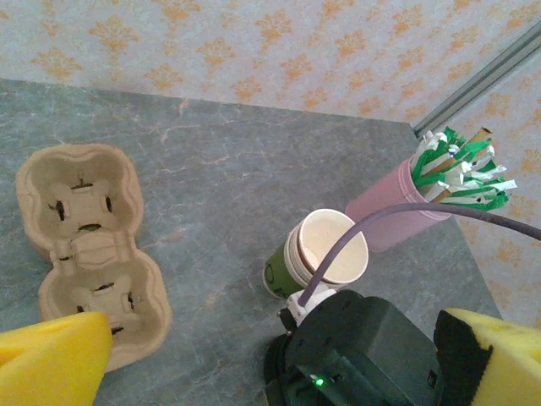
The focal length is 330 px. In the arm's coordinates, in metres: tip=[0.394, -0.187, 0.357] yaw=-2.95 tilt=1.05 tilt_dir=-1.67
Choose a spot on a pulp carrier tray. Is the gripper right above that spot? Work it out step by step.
Pulp carrier tray: pixel (85, 255)
Spot straight below the gripper: (138, 378)
Gap right in the image ≈ -0.074 m
Gap up in the image ≈ 0.095 m
Image right, in the arm's axes = (cos(yaw), sin(yaw)) = (cos(-2.95), sin(-2.95)) = (-0.982, -0.190)
Image up, in the arm's axes = (-sin(yaw), cos(yaw)) = (0.190, -0.982)
Move = gap right × image right + gap up × image up = -0.074 × (-0.982, -0.190) + 0.095 × (0.190, -0.982) = (0.091, -0.079) m
New position = tip + move = (0.394, -0.187) + (0.091, -0.079) = (0.485, -0.266) m
Distance to move = √(0.091² + (-0.079)²) = 0.121 m
Lined up (within 0.02 m)? 0.121 ≥ 0.02, so no
